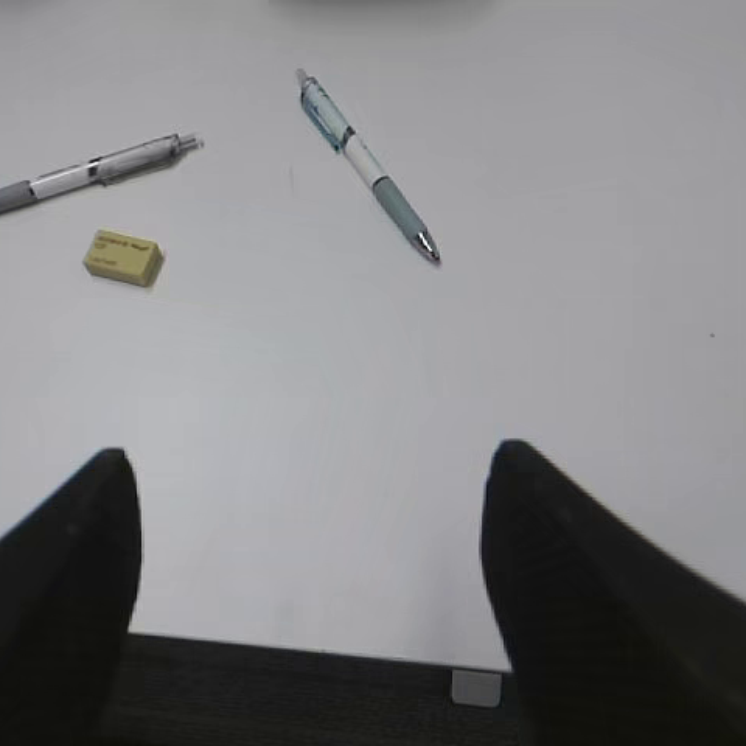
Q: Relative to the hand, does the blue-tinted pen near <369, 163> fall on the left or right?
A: right
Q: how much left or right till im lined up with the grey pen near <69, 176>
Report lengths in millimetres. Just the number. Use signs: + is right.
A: -124
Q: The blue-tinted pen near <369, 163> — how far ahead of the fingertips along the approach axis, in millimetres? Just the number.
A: 310
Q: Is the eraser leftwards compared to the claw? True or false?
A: true
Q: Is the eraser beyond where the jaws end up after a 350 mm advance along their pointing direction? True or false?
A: false
